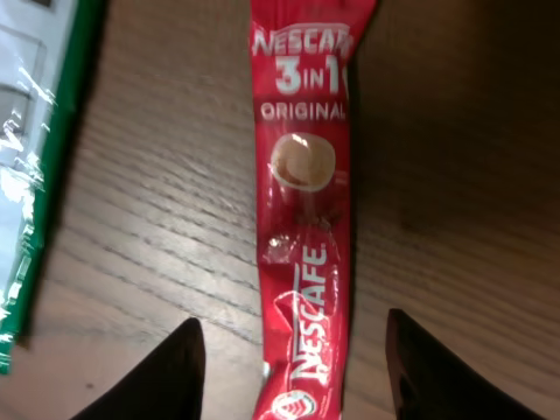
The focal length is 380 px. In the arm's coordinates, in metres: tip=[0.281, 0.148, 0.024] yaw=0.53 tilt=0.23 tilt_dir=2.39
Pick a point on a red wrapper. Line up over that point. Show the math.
Red wrapper: at (306, 30)
Going straight down, the gripper lands at: (290, 304)
Gap right in the picture ~ 0.003 m
Gap up in the picture ~ 0.078 m
Picture right, in the arm's axes = (cos(yaw), sin(yaw)) = (cos(0.53), sin(0.53)) = (0.863, 0.506)
Picture up, in the arm's axes = (-sin(yaw), cos(yaw)) = (-0.506, 0.863)
Move = gap right * picture right + gap up * picture up = 0.003 * (0.863, 0.506) + 0.078 * (-0.506, 0.863) = (-0.037, 0.069) m
New position = tip + move = (0.281, 0.148) + (-0.037, 0.069) = (0.244, 0.217) m
Length of the move = sqrt((-0.037)**2 + 0.069**2) = 0.078 m
Already lined up (within 0.02 m)? 0.078 >= 0.02, so no
